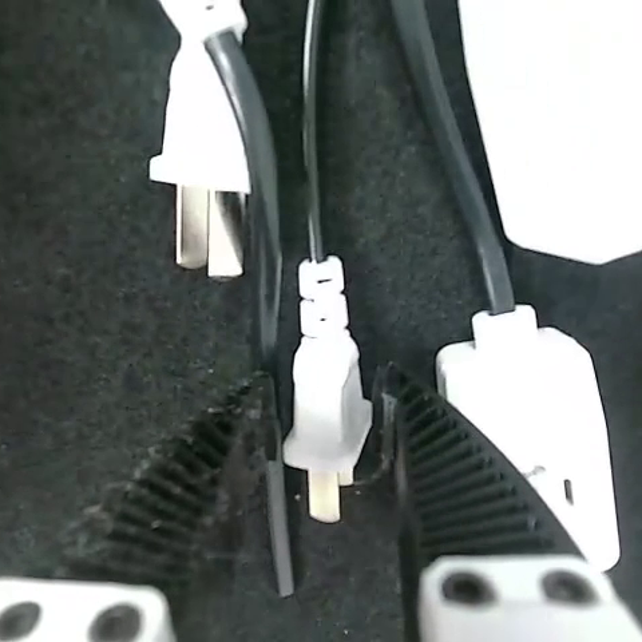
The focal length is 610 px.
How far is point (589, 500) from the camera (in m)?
0.12
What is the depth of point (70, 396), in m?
0.13
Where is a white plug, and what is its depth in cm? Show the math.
Location: (325, 440)
Endpoints: (294, 386), (362, 392)
Size in pixels = sqrt((362 - 294)^2 + (392 - 386)^2) = 68 px
Real size ≈ 1.4 cm
Distance from the camera = focal length * real size / size in pixels = 610 * 1.4 / 68 = 12.6 cm
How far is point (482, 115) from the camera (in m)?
0.11
